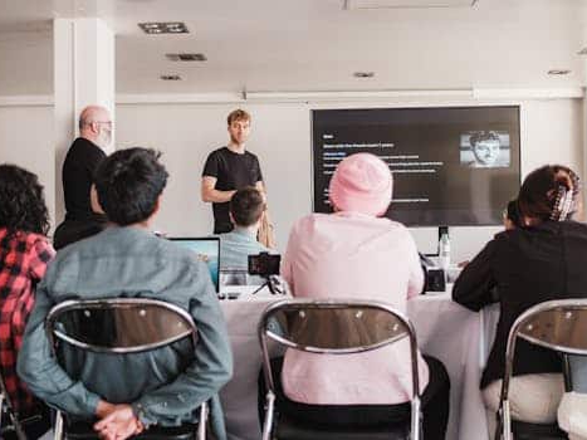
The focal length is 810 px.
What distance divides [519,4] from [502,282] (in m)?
3.80

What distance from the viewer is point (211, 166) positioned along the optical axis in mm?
6098

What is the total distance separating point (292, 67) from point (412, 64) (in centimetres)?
117

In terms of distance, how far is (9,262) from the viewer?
7.39 ft

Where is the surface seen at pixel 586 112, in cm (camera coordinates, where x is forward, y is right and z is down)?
(935, 337, -124)

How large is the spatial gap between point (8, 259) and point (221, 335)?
0.69m

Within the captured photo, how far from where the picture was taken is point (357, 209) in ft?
7.74

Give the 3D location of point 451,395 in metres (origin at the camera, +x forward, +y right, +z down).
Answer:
(2.65, 0.52, 0.57)

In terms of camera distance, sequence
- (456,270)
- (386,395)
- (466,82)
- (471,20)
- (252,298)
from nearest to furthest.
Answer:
(386,395) → (252,298) → (456,270) → (471,20) → (466,82)

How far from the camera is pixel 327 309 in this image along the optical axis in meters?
1.99

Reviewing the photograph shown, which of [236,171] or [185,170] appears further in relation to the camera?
[185,170]

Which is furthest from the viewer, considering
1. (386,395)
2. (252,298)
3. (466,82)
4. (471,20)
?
(466,82)

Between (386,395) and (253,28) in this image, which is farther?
(253,28)

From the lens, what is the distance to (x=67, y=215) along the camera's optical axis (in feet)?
16.5

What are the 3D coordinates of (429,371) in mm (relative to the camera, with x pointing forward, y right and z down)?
(2354, 394, 439)

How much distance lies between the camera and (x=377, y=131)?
29.9ft

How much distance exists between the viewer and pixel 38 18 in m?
5.74

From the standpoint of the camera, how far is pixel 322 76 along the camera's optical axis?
843cm

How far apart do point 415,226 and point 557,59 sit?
2520mm

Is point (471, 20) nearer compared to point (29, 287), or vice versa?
point (29, 287)

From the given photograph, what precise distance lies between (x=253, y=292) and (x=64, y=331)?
1270mm

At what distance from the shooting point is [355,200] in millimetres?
2349

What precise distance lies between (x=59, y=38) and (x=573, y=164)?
250 inches
